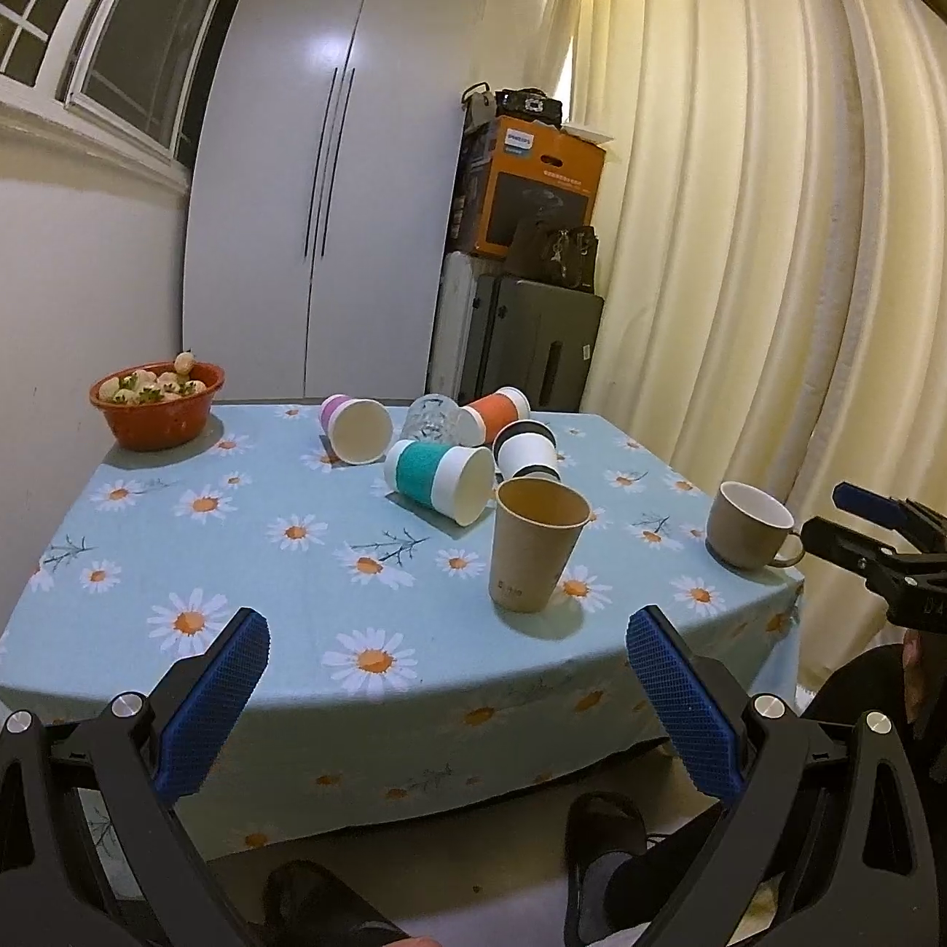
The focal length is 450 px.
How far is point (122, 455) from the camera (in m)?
0.438
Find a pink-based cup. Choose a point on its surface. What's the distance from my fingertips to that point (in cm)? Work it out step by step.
Where the fingertips would meet: at (449, 604), depth: about 13.1 cm
Pink-based cup: at (358, 425), depth: about 49.0 cm
Ahead = object depth - fingertip depth = 49.0 - 13.1 = 35.9 cm
Right of the fingertips: about -10.3 cm
Down from the fingertips: about -10.2 cm
Straight-line distance = sqrt(ahead^2 + right^2 + down^2) = sqrt(35.9^2 + (-10.3)^2 + (-10.2)^2) = 38.7 cm
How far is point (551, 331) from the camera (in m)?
1.365
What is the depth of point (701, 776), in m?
0.065
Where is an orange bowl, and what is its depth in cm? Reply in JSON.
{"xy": [159, 425], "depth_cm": 43.2}
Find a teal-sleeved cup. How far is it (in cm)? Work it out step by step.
Location: (446, 478)
Edge pixels: (435, 510), (442, 444)
Size in pixels = sqrt((442 - 435)^2 + (510 - 444)^2) = 66 px
Actual size: about 6.2 cm
Depth = focal length * actual size / size in pixels = 450 * 6.2 / 66 = 42.3 cm
